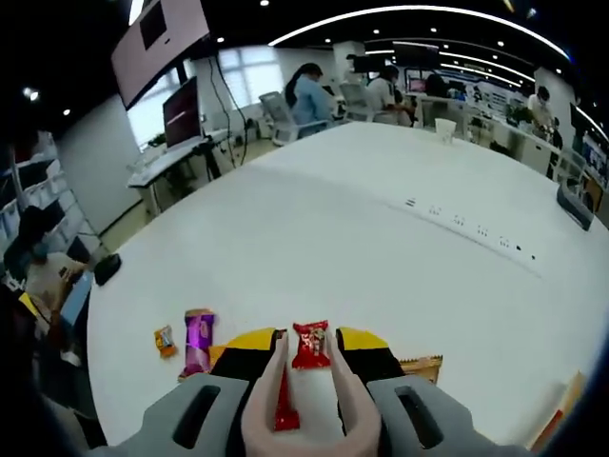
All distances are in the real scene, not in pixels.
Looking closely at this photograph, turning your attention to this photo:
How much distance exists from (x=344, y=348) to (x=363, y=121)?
7.391 ft

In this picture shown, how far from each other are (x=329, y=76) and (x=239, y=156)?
3.732 metres

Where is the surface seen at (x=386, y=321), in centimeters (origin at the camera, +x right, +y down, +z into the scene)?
(7.2, 7.7, 16.1)

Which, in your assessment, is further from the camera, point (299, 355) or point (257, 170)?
point (257, 170)

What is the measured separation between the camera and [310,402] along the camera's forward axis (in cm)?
11.8

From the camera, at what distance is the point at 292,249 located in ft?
0.833

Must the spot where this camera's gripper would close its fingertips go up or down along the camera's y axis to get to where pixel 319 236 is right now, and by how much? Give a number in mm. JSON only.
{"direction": "up", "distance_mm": 54}

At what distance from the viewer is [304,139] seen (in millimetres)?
676

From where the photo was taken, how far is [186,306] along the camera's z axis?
0.208 meters

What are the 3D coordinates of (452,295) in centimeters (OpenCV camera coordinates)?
(14.8, 6.1, 16.1)

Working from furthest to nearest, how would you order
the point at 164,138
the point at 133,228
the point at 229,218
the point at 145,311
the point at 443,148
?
the point at 133,228
the point at 164,138
the point at 443,148
the point at 229,218
the point at 145,311

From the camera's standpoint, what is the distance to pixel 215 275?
24.1cm

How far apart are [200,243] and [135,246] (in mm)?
233

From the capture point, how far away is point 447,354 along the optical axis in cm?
12.0

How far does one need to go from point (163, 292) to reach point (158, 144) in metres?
2.342

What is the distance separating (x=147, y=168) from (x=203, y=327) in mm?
776

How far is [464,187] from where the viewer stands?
0.301 metres

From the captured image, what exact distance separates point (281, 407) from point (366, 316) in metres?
0.109

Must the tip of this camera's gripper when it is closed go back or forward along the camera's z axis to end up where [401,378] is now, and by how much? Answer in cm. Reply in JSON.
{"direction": "back", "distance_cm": 7.2}

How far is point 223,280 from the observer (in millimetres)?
232

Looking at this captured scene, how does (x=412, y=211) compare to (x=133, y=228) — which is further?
(x=133, y=228)

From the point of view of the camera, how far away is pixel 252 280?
0.227m

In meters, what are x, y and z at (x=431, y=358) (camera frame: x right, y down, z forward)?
(0.099, 0.098, 0.117)

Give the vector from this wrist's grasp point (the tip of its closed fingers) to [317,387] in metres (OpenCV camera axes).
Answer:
(-0.004, 0.065, 0.000)

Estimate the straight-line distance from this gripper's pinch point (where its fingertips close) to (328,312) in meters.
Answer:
0.056

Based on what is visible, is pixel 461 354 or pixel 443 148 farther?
pixel 443 148

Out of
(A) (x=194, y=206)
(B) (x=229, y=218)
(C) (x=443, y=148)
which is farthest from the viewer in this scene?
(C) (x=443, y=148)
